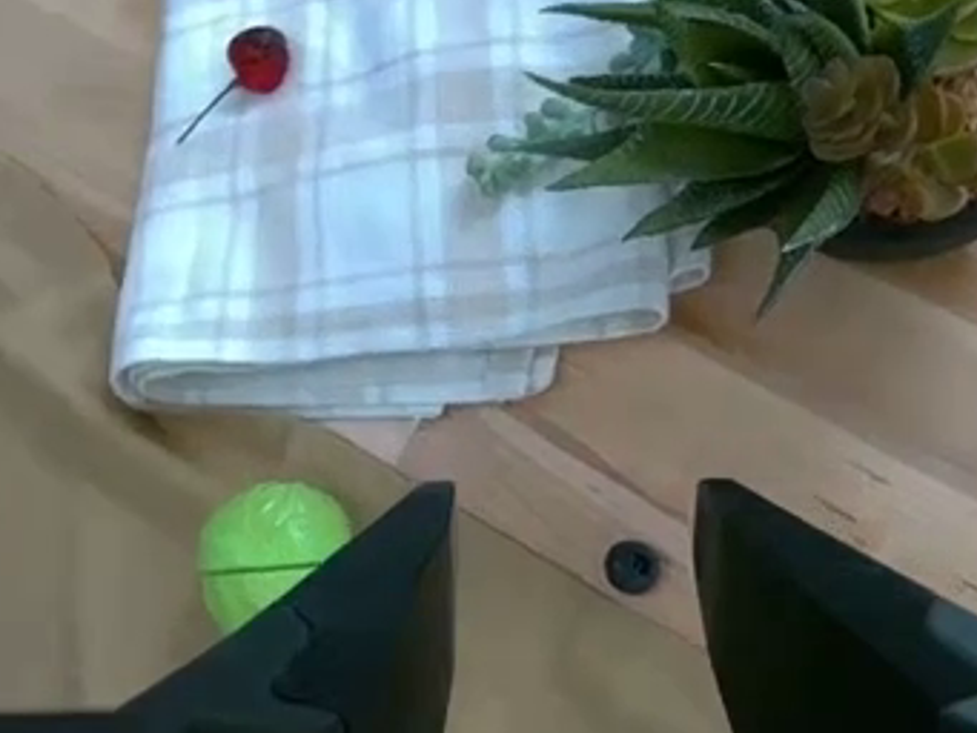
How much more forward travel do the fingers need to be level with the red cherry at (256, 55)? Measure in m. Return JSON. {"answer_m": 0.257}
Check: the red cherry at (256, 55) lies to the left of the end effector? Return JSON. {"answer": true}
My hand camera: how far up or down to the red cherry at (256, 55) from my aim? Measure in m. Return JSON. Positive means up. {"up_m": 0.041}
